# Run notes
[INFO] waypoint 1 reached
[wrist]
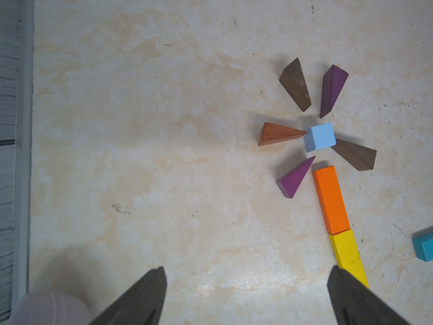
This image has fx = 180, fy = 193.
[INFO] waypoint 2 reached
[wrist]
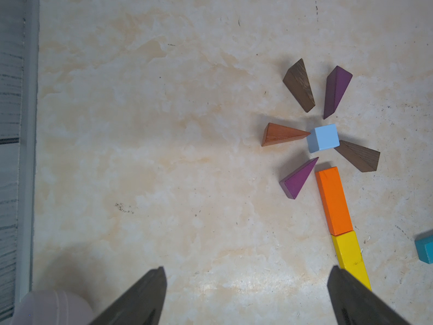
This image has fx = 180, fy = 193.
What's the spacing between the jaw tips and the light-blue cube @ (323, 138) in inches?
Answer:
8.2
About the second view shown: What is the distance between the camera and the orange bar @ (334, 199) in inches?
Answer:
10.2
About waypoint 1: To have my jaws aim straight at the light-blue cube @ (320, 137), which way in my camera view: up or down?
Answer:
up
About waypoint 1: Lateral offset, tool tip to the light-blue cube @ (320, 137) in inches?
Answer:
right: 4.2
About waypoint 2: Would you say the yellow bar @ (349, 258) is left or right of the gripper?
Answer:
right
